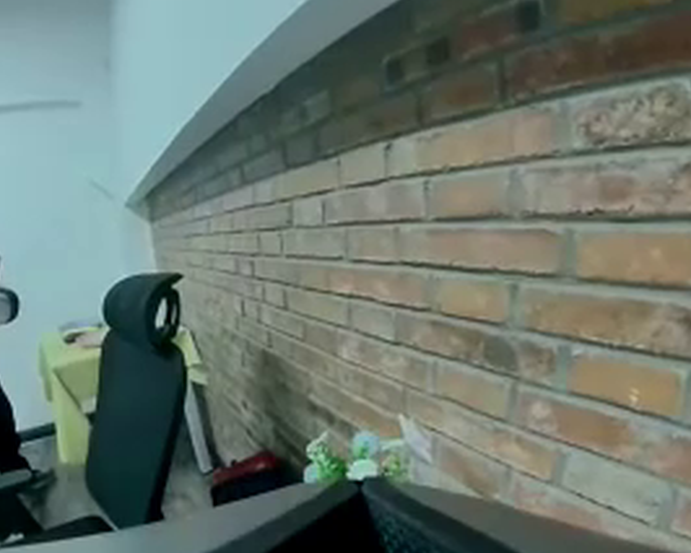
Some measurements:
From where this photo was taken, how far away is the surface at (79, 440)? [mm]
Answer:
1326 mm
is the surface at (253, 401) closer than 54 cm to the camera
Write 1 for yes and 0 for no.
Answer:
0
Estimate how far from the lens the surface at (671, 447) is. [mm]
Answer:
268 mm
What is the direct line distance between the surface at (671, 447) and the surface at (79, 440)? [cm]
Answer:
178.4 cm
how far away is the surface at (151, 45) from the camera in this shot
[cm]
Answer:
104.9 cm
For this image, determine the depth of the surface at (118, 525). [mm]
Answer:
760 mm
